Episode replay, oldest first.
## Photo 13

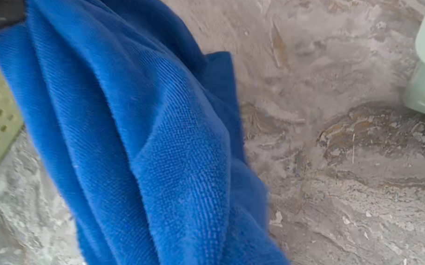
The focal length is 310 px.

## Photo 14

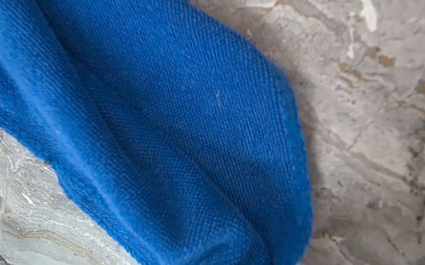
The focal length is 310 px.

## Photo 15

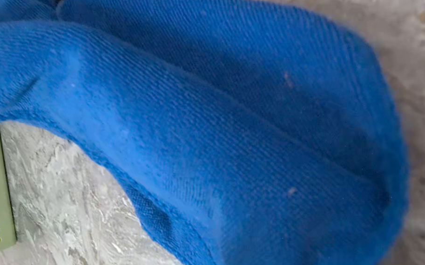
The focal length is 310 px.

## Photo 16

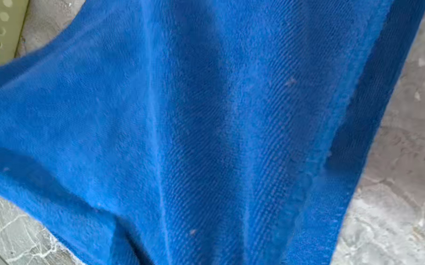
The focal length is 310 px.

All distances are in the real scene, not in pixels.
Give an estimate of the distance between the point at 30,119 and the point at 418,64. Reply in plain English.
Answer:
About 226 millimetres, straight-line.
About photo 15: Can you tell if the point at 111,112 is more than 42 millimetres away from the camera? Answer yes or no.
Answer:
yes
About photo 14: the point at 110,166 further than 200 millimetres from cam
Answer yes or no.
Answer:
no
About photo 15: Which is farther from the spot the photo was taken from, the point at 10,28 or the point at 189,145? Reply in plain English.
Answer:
The point at 10,28 is the more distant one.
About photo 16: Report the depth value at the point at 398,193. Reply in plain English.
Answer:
169 millimetres, roughly.
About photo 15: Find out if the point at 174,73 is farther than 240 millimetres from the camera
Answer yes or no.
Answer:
no
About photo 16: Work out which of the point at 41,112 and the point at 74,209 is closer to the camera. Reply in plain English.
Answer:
The point at 74,209 is the nearer one.
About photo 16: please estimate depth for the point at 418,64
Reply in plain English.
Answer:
172 millimetres from the camera.
